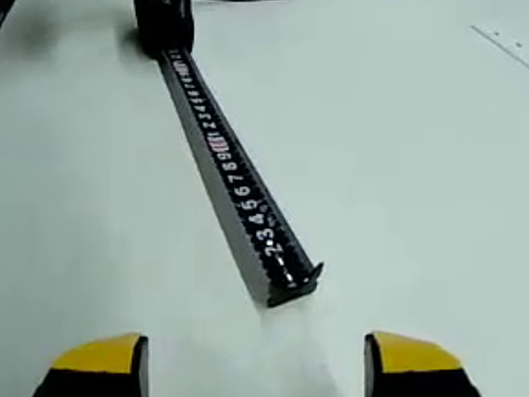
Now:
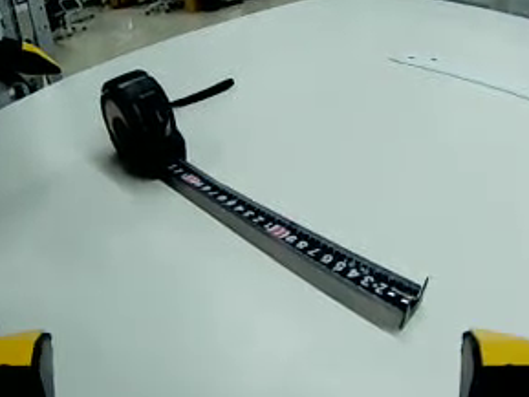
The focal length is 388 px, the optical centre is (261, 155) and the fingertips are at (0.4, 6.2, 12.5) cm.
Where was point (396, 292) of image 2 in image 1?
[285, 263]
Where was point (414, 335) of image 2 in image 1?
[282, 322]
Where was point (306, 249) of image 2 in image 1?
[229, 172]
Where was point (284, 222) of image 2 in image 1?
[230, 137]
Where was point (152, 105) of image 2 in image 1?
out of view
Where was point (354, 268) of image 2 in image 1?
[262, 213]
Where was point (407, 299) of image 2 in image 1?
[291, 277]
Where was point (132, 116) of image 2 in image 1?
out of view
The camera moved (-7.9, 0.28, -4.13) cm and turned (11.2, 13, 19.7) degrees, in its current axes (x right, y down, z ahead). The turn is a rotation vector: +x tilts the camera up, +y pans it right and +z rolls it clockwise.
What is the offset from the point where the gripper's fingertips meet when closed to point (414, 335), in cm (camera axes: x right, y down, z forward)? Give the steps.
Same point in image 1: (282, 322)
Lens distortion: too large to triangulate
Depth by eye ≈ 18.5 cm
Right of the camera ≈ 8.4 cm
Down from the camera ≈ 10.0 cm
Offset = (right, down, depth) − fingertips = (8.4, 10.0, 18.5) − (0.4, 6.2, 12.5) = (8.0, 3.8, 6.0) cm
If I closed now, would that point be between the fingertips? no
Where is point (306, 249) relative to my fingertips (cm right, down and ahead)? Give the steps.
Same point in image 1: (229, 172)
Lens distortion: small
Corrected for the turn = (229, 172) rotated by (-11.2, -13, -19.7) degrees = (158, 277)
Parallax in x = 158 − 306 = -148 px
Pixels from centre = 158 − 261 = -103 px
Depth = (focal length × move right − pixels from centre × move ahead) ÷ parallax = (388 × (-7.9) − (-103) × (-4.13)) ÷ (-148) = (-3065.2 − 425.39) ÷ (-148) = -3490.59 ÷ (-148) = 23.6 cm
Right of the camera ≈ 2.8 cm
Down from the camera ≈ 5.9 cm
Offset = (right, down, depth) − fingertips = (2.8, 5.9, 23.6) − (0.4, 6.2, 12.5) = (2.4, -0.3, 11.1) cm
If I closed now, would that point be between the fingertips? no
